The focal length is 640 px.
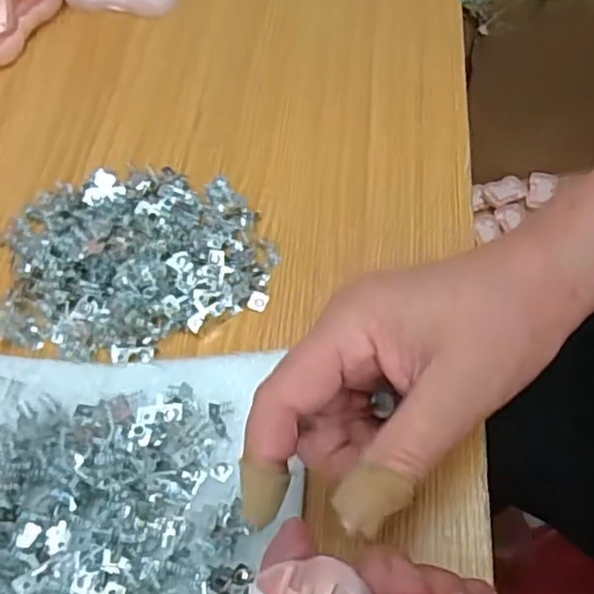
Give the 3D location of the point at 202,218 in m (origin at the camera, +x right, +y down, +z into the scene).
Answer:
(-0.054, -0.047, 0.393)

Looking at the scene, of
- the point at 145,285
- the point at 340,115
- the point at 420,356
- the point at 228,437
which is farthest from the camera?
the point at 340,115

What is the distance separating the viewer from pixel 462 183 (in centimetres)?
38.6

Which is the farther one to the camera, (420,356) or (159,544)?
(159,544)

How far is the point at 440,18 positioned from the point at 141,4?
23.0 cm

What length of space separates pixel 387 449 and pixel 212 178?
0.871ft

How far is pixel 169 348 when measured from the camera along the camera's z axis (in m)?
0.358

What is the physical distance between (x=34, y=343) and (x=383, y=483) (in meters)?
0.242

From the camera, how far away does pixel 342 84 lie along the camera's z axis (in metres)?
0.454

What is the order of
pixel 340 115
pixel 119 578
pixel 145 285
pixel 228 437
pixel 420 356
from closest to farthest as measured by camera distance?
1. pixel 420 356
2. pixel 119 578
3. pixel 228 437
4. pixel 145 285
5. pixel 340 115

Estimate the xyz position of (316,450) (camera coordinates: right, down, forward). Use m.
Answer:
(0.008, 0.058, 0.243)

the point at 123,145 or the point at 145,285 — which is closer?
the point at 145,285

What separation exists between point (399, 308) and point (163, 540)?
16.0 cm

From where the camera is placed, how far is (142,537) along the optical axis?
295 mm

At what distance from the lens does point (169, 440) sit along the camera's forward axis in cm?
31.6

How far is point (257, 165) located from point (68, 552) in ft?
0.805

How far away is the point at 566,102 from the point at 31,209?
90.7cm

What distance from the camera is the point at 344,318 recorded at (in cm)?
22.3

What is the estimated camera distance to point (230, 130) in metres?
0.444

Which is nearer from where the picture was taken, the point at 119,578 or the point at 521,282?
the point at 521,282

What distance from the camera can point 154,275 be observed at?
369mm

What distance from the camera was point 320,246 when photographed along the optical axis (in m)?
0.379

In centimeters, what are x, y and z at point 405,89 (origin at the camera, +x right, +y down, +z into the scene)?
(7.7, -14.6, 44.5)
